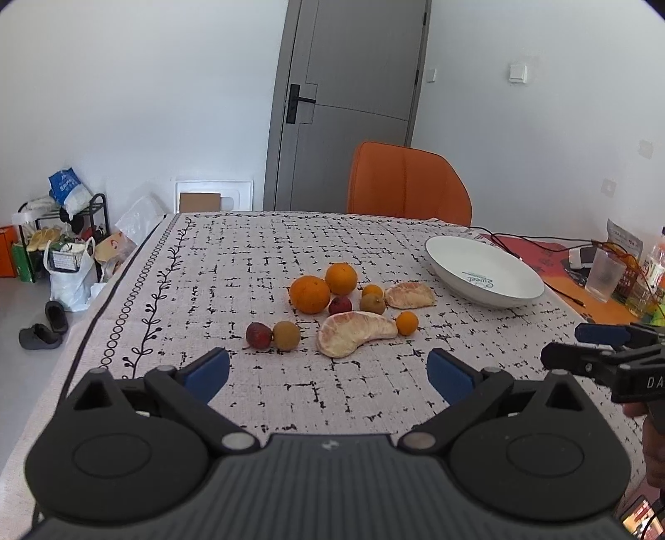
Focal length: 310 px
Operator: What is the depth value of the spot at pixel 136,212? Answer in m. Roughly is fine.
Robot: 1.4
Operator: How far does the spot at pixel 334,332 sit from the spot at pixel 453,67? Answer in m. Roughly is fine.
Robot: 1.7
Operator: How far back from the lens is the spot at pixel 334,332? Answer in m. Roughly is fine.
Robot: 0.3
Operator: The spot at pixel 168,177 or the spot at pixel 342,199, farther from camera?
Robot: spot at pixel 342,199
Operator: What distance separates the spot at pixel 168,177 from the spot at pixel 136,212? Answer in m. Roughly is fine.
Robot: 0.3
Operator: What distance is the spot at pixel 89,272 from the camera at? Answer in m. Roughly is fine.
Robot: 1.3
